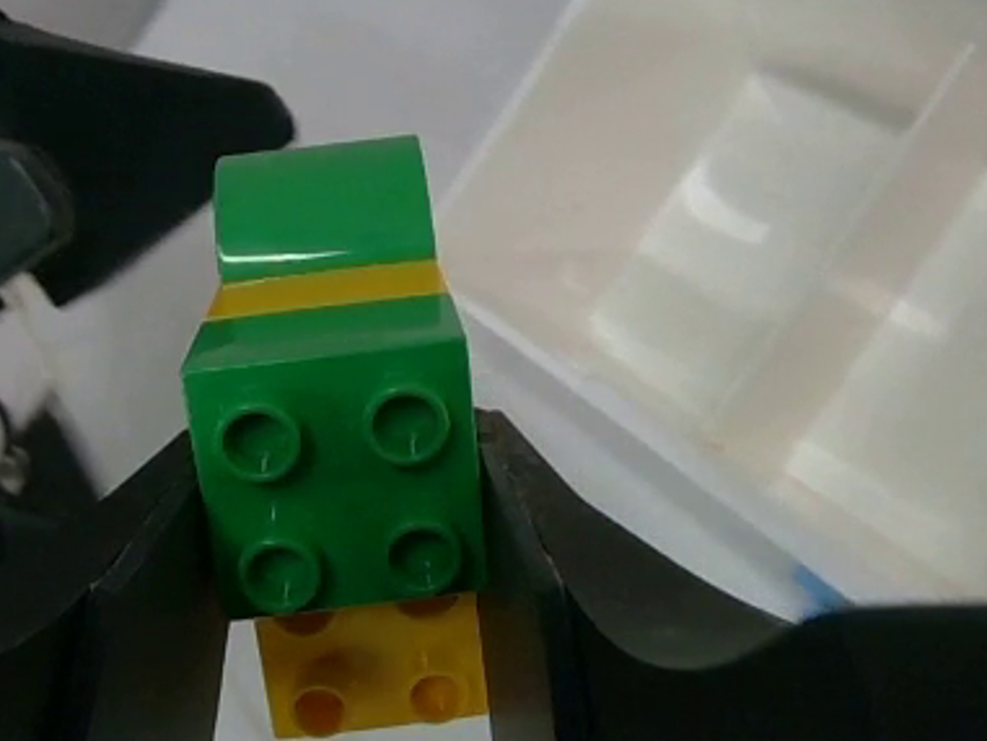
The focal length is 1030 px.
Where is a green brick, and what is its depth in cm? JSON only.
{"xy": [327, 413], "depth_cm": 11.6}
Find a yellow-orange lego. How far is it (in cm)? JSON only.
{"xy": [392, 664], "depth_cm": 13.5}
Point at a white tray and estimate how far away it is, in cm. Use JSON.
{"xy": [869, 358], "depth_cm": 31.4}
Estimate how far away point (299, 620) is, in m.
0.134
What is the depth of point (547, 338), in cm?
36.3
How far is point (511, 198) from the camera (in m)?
0.331
